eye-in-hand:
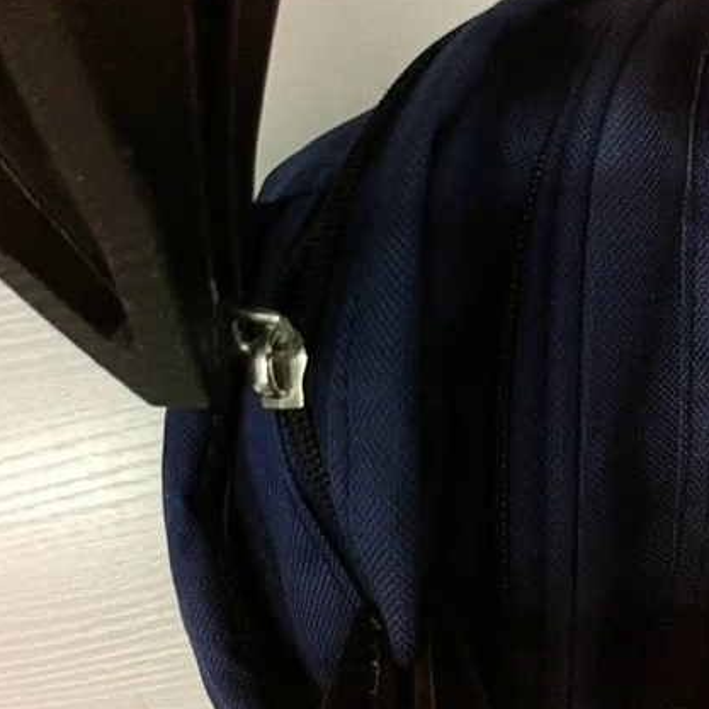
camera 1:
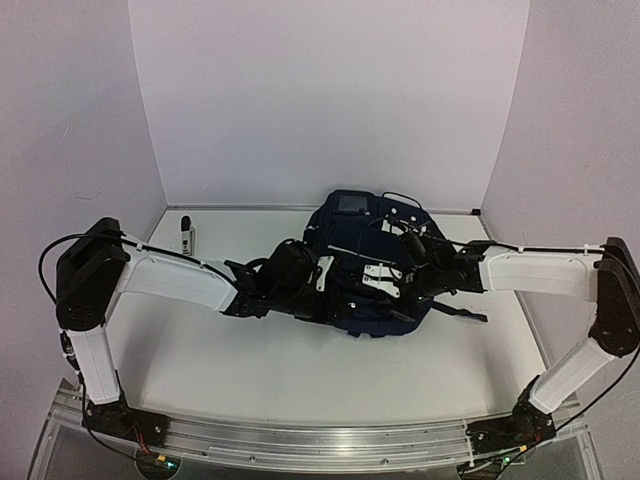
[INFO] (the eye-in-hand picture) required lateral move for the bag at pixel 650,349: right
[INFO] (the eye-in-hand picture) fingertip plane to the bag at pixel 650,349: 0.6 inches
